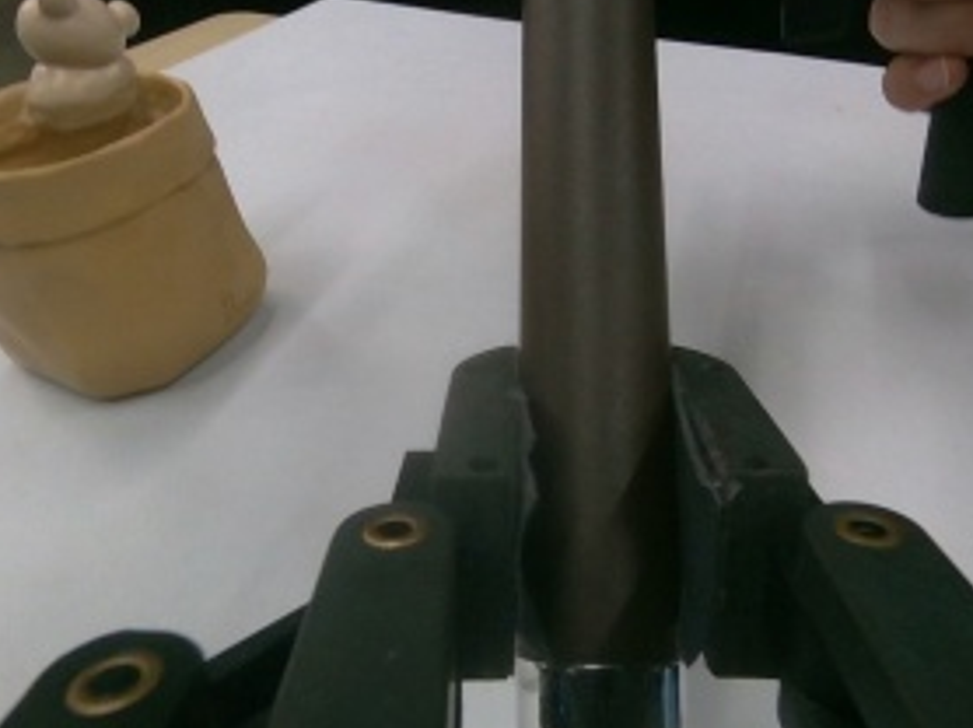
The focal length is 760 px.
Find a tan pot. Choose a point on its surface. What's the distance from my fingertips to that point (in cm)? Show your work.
Where the fingertips would meet: at (580, 415), depth ≈ 11.4 cm
Tan pot: at (99, 239), depth ≈ 20.2 cm
Forward = object depth - fingertip depth = 20.2 - 11.4 = 8.8 cm
Right of the fingertips ≈ -12.1 cm
Down from the fingertips ≈ -4.1 cm
Total distance = √(forward² + right² + down²) = √(8.8² + (-12.1)² + (-4.1)²) = 15.5 cm
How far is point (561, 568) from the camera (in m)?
0.08
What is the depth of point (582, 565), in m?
0.08
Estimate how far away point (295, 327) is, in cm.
26.6
